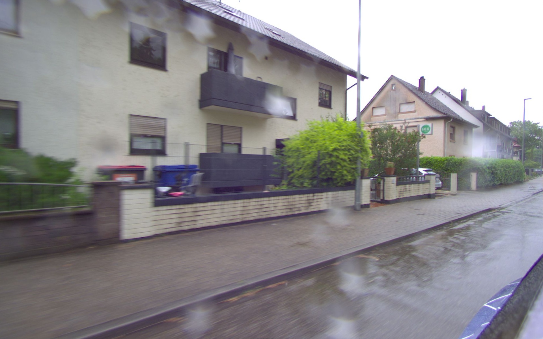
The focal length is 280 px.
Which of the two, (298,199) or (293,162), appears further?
(293,162)

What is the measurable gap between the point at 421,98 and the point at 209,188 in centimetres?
2583

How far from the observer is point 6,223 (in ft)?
12.8

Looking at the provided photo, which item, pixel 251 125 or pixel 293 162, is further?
pixel 251 125

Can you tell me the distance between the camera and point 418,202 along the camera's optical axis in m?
11.3

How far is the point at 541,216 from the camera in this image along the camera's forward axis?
29.2 ft

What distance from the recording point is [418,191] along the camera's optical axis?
12318 mm

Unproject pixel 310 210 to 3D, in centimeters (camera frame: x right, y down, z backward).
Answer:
(122, 120, -793)

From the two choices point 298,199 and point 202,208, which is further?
point 298,199

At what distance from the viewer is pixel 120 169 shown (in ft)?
26.9

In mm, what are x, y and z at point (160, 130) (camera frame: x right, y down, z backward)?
(-3737, -1213, -9768)

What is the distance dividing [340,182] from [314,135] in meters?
1.74

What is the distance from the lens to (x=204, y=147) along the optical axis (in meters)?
10.8

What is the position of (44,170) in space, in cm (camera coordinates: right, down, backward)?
(-385, 8, -485)

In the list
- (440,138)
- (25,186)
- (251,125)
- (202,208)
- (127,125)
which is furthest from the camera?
(440,138)

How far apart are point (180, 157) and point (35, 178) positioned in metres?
5.49

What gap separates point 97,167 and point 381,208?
907 cm

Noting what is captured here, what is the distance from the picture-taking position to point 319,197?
26.9 ft

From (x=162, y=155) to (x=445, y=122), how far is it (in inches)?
1058

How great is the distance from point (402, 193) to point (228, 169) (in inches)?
275

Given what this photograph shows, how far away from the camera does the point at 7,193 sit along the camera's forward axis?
4247 mm

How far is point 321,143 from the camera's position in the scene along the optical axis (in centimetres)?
869

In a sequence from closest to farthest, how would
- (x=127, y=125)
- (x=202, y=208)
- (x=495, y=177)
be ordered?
1. (x=202, y=208)
2. (x=127, y=125)
3. (x=495, y=177)
